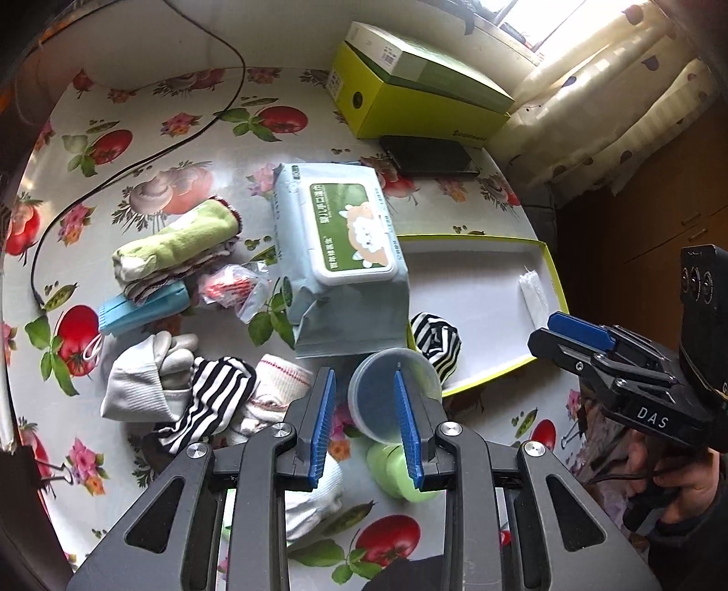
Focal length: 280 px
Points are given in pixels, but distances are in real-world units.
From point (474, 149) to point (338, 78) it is 0.276 meters.
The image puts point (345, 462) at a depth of 0.217 meters.
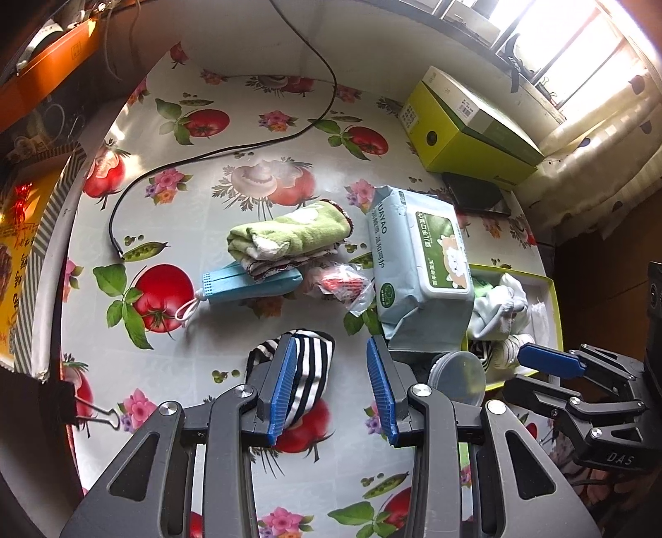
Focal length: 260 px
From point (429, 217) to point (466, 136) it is 0.181 meters.
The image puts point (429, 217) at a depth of 0.242 meters.
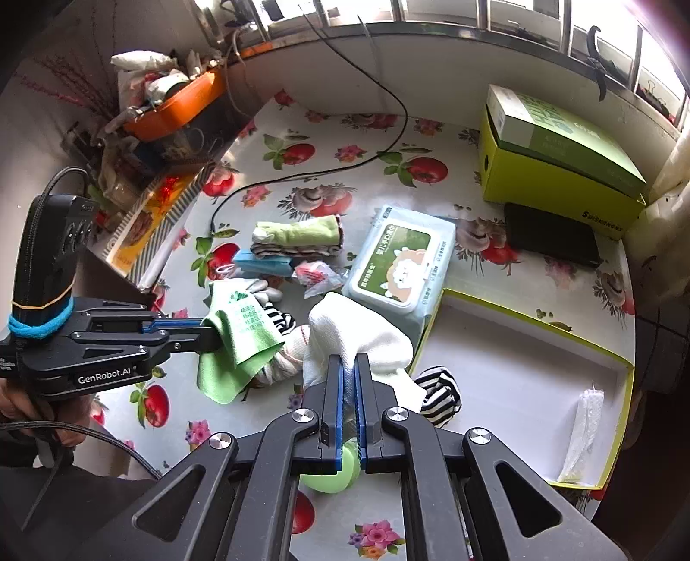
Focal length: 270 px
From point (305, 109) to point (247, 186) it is 0.244 meters.
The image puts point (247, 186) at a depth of 0.447 meters.
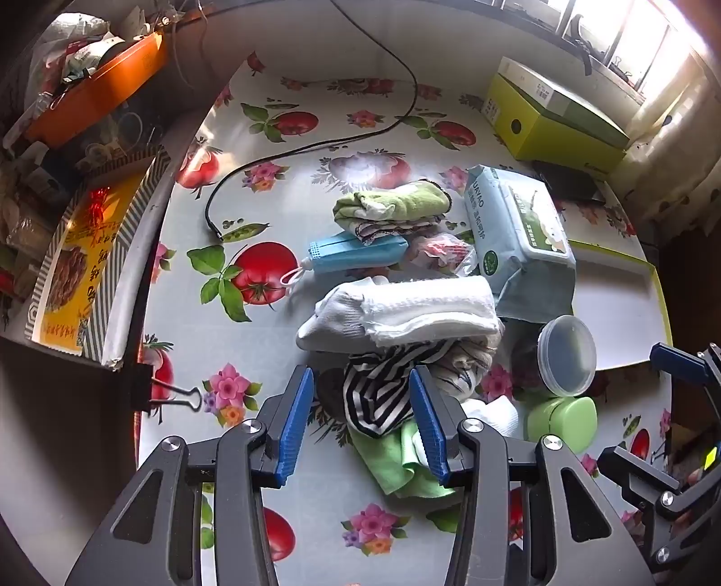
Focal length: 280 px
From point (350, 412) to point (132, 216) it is 0.364 meters.
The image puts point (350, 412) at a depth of 0.199 meters.
